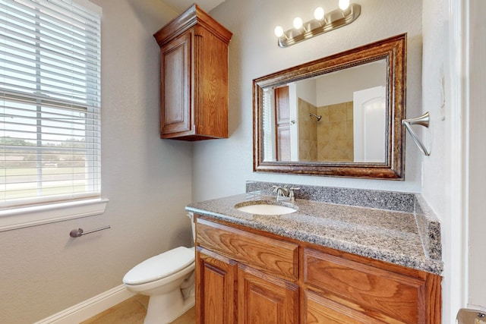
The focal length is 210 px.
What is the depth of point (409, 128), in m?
0.771
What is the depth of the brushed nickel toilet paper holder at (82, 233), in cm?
144.1
